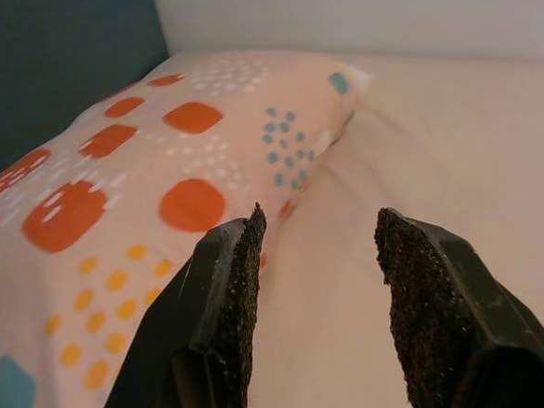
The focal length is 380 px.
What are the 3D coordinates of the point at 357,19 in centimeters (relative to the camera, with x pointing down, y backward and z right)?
(-42.0, -84.5, 19.4)

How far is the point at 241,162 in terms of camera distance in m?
0.393

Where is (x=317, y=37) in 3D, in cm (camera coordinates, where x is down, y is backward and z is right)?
(-39.5, -88.8, 10.8)

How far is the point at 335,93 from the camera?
545 mm

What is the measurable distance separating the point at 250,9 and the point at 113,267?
0.770 meters

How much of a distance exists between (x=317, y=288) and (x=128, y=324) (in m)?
0.220

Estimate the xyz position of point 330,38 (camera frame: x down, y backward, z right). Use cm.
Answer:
(-39.1, -88.3, 13.8)

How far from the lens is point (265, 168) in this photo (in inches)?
16.16

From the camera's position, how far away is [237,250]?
0.080m

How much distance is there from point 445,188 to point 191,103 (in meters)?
0.367

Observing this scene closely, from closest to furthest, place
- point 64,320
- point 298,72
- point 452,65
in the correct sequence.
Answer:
1. point 64,320
2. point 298,72
3. point 452,65

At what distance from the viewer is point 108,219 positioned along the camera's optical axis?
33.0cm

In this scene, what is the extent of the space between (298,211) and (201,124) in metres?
0.190

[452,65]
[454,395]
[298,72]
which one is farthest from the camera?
[452,65]

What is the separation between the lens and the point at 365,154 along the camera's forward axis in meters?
0.603

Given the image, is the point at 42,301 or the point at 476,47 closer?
the point at 42,301

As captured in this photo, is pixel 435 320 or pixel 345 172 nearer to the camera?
pixel 435 320

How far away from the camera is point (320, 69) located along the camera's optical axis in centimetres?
55.2

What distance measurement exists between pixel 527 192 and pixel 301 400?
41.3 centimetres

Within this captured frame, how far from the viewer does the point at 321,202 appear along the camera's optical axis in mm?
538

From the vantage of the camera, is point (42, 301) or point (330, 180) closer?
point (42, 301)

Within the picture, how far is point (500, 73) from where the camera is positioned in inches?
30.58

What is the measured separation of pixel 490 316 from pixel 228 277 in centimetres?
4.5
